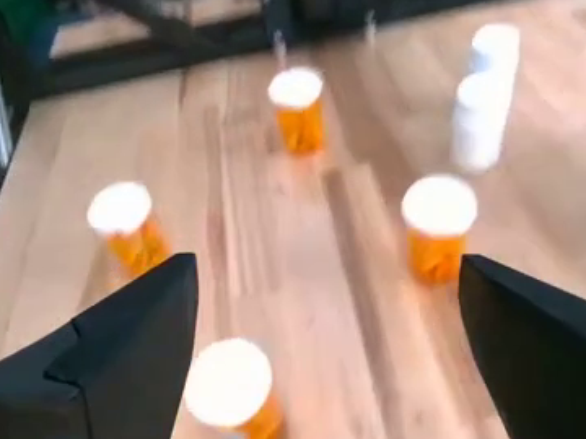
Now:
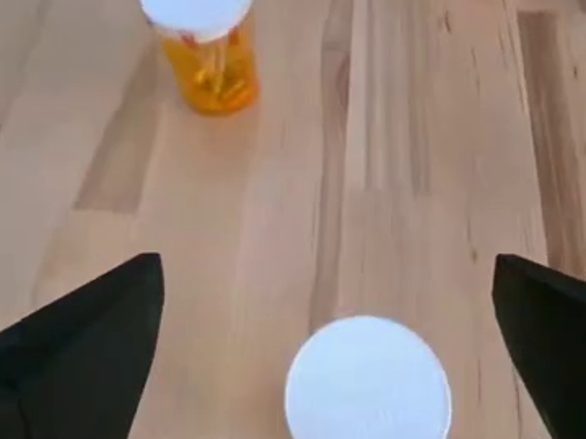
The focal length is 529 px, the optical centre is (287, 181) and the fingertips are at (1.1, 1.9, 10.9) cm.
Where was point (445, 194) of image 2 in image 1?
[289, 287]
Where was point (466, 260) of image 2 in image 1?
[306, 326]
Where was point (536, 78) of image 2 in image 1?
[336, 209]
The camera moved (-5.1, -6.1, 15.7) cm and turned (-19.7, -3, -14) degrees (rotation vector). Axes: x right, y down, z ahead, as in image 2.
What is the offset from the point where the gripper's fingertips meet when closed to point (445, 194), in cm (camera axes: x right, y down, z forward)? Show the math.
Match in image 1: (289, 287)
Lens distortion: small
Corrected for the turn = (289, 287) rotated by (19.7, 3, 14) degrees = (313, 106)
Parallax in x = 313 − 445 = -132 px
Pixels from centre = 313 − 287 = 26 px
Depth = (focal length × move right − pixels from centre × move ahead) ÷ parallax = (529 × (-5.1) − 26 × 15.7) ÷ (-132) = (-2697.9 − 408.2) ÷ (-132) = -3106.1 ÷ (-132) = 23.5 cm
Right of the camera = (x − centre x) × depth ÷ focal length = (445 − 287) × 23.5 ÷ 529 = 7.0 cm
Down from the camera = (y − centre y) × depth ÷ focal length = (194 − 181) × 23.5 ÷ 529 = 0.6 cm
Offset = (right, down, depth) − fingertips = (7.0, 0.6, 23.5) − (1.1, 1.9, 10.9) = (5.9, -1.3, 12.6) cm
Between the fingers? no
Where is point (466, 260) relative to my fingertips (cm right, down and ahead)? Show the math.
Match in image 1: (306, 326)
Lens distortion: small
Corrected for the turn = (306, 326) rotated by (19.7, 3, 14) degrees = (320, 146)
Parallax in x = 320 − 466 = -146 px
Pixels from centre = 320 − 287 = 33 px
Depth = (focal length × move right − pixels from centre × move ahead) ÷ parallax = (529 × (-5.1) − 33 × 15.7) ÷ (-146) = (-2697.9 − 518.1) ÷ (-146) = -3216 ÷ (-146) = 22.0 cm
Right of the camera = (x − centre x) × depth ÷ focal length = (466 − 287) × 22.0 ÷ 529 = 7.4 cm
Down from the camera = (y − centre y) × depth ÷ focal length = (260 − 181) × 22.0 ÷ 529 = 3.3 cm
Offset = (right, down, depth) − fingertips = (7.4, 3.3, 22.0) − (1.1, 1.9, 10.9) = (6.3, 1.4, 11.1) cm
Between the fingers? no
